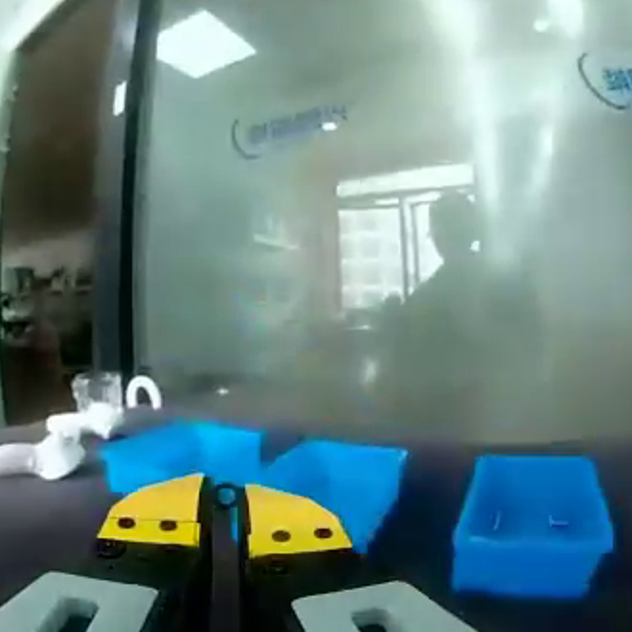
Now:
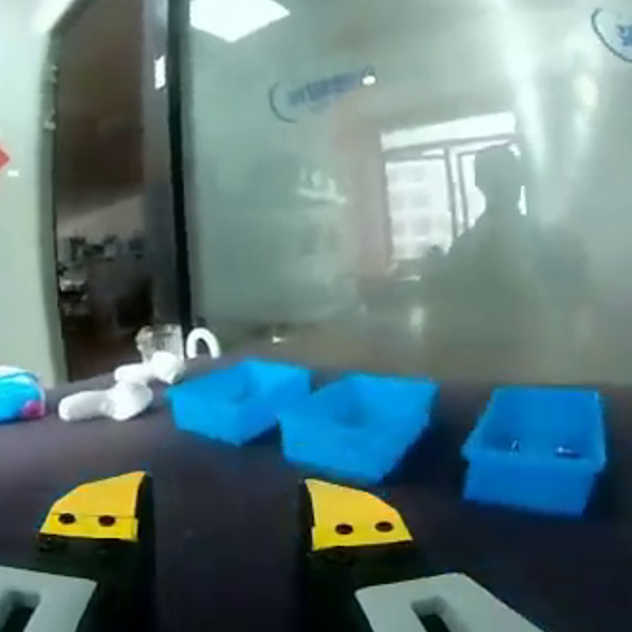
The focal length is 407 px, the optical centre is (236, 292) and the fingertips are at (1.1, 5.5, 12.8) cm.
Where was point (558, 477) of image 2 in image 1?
[561, 563]
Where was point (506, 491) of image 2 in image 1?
[503, 579]
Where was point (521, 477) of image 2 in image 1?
[521, 565]
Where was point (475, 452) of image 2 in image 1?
[467, 540]
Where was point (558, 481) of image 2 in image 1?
[561, 567]
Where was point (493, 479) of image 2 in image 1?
[488, 567]
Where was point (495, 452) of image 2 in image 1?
[490, 540]
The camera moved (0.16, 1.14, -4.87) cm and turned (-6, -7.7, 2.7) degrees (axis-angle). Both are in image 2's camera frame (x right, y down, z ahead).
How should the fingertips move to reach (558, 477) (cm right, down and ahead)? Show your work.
In image 1: (561, 563)
Lens distortion: too large to triangulate
Depth by eye ≈ 20.3 cm
Right of the camera ≈ 23.5 cm
Down from the camera ≈ 13.5 cm
From the fingertips = (right, down, depth) - fingertips = (23.5, 13.5, 20.3) - (1.1, 5.5, 12.8) = (22.4, 8.0, 7.5) cm
Between the fingers? no
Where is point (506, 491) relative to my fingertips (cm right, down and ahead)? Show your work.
In image 1: (503, 579)
Lens distortion: too large to triangulate
Depth by eye ≈ 23.5 cm
Right of the camera ≈ 20.9 cm
Down from the camera ≈ 15.4 cm
From the fingertips = (right, down, depth) - fingertips = (20.9, 15.4, 23.5) - (1.1, 5.5, 12.8) = (19.8, 9.9, 10.7) cm
Between the fingers? no
